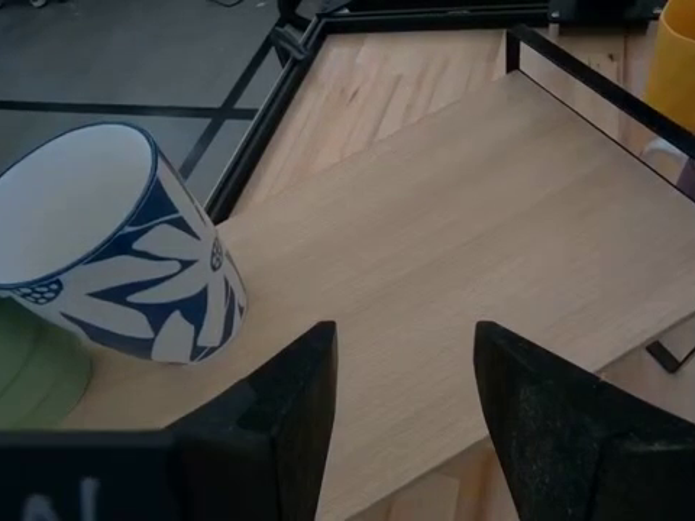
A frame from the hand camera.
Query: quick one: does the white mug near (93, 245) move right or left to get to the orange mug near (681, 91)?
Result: right
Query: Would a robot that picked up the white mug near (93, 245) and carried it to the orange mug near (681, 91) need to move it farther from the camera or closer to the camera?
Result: farther
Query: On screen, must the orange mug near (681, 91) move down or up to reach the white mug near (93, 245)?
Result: down
